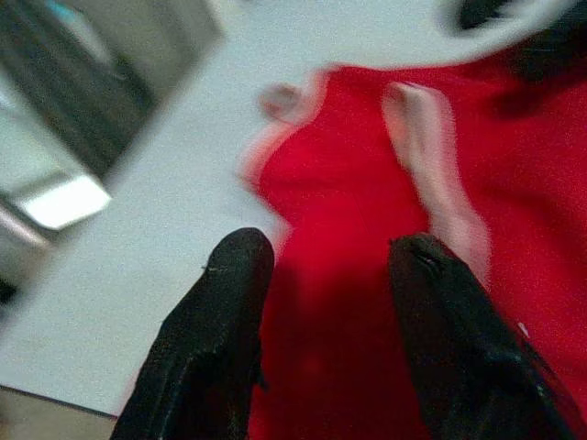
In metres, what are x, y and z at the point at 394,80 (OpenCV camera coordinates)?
(0.066, -0.096, 0.247)

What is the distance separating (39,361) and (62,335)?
1.6 centimetres

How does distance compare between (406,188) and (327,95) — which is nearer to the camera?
(406,188)

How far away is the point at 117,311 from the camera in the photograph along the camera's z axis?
8.23 inches

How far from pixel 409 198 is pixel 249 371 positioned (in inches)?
5.44

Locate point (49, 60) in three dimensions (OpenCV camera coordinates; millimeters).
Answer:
(-657, -434, 975)

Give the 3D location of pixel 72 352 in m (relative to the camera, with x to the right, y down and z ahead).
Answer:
(-0.122, 0.071, 0.201)

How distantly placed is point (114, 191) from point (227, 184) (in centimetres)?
11.9

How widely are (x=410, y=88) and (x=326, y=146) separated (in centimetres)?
6.5

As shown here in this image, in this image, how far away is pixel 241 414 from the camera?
71 mm

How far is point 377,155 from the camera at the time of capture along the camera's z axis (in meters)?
0.218

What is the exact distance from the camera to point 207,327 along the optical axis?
63 millimetres

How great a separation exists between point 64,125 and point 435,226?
4.081ft

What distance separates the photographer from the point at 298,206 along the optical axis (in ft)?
0.693

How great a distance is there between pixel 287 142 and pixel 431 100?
9.4 centimetres

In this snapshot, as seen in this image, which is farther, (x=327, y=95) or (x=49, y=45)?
(x=49, y=45)

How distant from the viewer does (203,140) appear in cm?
30.6

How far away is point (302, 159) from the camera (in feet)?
0.761

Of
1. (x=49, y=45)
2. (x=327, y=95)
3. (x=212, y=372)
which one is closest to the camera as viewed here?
(x=212, y=372)

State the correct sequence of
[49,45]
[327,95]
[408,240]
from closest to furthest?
1. [408,240]
2. [327,95]
3. [49,45]

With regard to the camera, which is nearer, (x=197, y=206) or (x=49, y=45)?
(x=197, y=206)

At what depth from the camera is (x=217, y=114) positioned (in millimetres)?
332

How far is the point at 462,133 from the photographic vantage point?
0.659 ft
